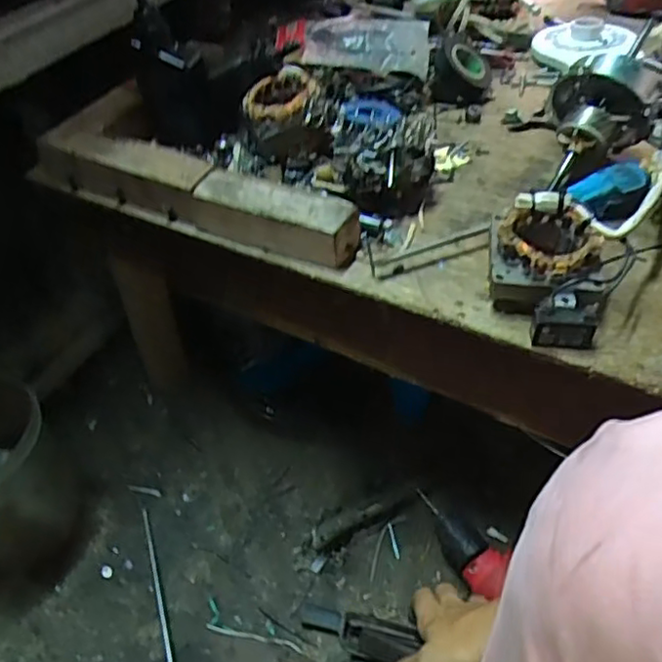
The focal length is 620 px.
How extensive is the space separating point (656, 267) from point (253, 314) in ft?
1.063

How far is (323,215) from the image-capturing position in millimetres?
449

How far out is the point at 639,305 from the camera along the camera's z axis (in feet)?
1.410

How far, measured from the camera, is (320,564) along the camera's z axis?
651 mm

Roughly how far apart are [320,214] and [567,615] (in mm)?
330

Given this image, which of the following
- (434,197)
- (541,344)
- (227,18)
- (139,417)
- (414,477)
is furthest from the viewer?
(227,18)

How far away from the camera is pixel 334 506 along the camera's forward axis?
68.9 cm

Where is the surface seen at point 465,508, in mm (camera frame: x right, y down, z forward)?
(148, 196, 687)

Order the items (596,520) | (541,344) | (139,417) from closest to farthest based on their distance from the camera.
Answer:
(596,520)
(541,344)
(139,417)

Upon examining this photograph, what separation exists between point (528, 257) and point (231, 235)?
0.221m

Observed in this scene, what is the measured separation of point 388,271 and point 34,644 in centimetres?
49.1

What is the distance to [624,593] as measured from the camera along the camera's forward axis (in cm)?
15.4

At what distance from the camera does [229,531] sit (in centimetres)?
67.3

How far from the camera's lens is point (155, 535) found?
672 millimetres

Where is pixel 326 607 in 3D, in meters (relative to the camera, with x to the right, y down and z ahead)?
(-0.004, 0.272, 0.611)

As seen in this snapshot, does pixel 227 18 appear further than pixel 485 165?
Yes

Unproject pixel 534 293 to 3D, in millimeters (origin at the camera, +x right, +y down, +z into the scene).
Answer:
(133, -25, 407)

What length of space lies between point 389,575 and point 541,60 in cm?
55.6

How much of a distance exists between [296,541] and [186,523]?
0.121 metres

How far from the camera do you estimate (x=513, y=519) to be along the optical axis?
671 millimetres

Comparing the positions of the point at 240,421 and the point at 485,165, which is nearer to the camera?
the point at 485,165

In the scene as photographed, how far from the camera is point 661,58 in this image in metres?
0.655

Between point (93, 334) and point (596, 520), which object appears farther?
point (93, 334)
